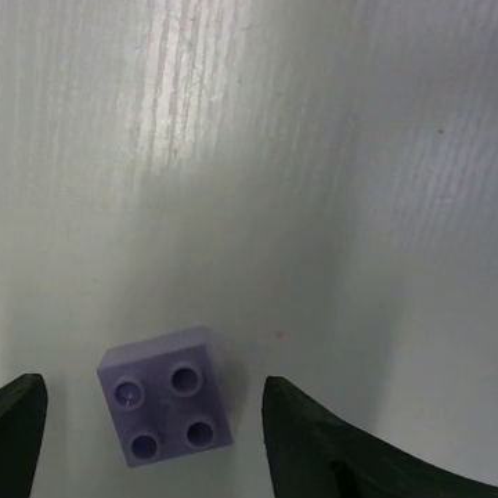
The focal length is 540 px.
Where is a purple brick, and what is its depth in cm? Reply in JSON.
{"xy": [158, 381], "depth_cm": 14.4}
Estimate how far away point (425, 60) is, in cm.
13.9
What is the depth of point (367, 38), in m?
0.139
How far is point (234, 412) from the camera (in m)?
0.163
